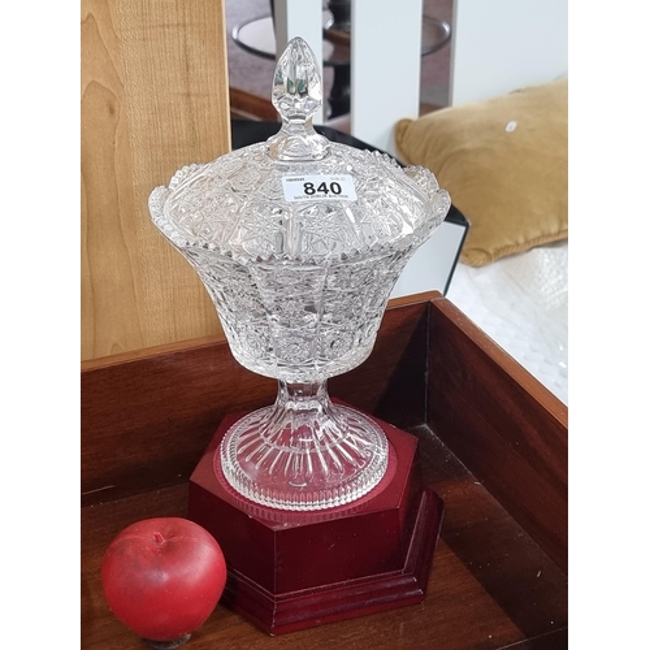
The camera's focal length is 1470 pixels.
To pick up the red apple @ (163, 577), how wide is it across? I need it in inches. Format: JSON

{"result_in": 2.8}

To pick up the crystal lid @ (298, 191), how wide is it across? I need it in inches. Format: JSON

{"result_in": 6.8}

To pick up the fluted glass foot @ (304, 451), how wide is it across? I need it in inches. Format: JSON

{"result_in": 4.2}

